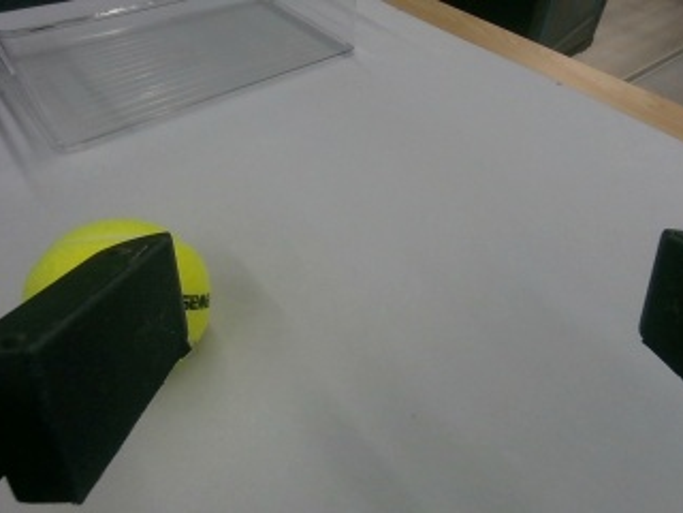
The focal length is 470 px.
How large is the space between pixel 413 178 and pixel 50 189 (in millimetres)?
224

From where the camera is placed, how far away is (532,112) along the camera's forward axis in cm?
35.8

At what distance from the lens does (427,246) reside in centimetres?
26.2

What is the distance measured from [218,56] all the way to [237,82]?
5.0cm

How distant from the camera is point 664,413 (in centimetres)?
19.2

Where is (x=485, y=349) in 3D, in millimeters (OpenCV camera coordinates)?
(69, 44, 216)

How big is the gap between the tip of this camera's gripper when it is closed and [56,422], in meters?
0.075

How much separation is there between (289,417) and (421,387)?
5.9 centimetres

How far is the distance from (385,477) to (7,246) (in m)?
0.232

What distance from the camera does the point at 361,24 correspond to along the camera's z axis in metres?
0.463

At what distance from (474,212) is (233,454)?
0.188 m

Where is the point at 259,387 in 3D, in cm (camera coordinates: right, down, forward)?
(-3.6, 5.7, 20.6)

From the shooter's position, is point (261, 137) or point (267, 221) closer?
point (267, 221)

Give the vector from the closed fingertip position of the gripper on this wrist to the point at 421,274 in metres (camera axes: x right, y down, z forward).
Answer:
(0.025, 0.003, 0.137)

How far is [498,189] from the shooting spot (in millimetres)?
297

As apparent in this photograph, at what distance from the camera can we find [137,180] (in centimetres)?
30.1

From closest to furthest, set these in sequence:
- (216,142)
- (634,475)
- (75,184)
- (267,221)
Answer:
(634,475), (267,221), (75,184), (216,142)

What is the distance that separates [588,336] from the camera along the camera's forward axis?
220 millimetres

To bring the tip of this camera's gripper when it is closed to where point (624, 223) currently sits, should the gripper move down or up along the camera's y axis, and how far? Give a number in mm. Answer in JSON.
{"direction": "up", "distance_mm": 27}

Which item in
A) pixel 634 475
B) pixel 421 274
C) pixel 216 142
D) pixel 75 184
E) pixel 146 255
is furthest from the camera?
pixel 216 142

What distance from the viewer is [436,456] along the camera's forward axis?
0.184m

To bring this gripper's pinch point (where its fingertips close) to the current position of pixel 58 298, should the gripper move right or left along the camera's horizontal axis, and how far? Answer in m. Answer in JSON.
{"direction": "left", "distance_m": 0.057}

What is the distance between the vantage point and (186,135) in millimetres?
335

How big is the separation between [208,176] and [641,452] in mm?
276

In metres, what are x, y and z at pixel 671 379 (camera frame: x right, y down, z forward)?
(0.153, 0.057, 0.203)

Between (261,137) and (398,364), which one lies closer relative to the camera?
(398,364)

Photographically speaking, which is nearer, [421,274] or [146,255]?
[146,255]
